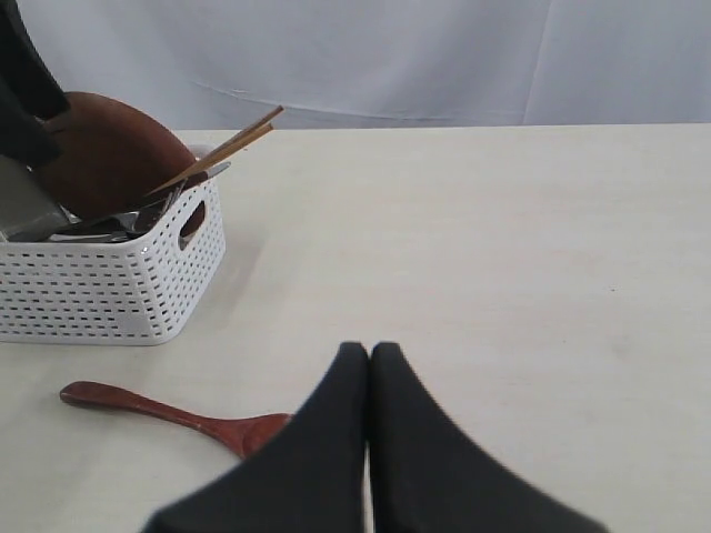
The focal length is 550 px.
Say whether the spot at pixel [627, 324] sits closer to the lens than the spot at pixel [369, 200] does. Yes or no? yes
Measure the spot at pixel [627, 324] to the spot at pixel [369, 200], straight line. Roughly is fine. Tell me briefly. The distance is about 25cm.
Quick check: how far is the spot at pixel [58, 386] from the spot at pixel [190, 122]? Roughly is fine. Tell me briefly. Around 80cm.
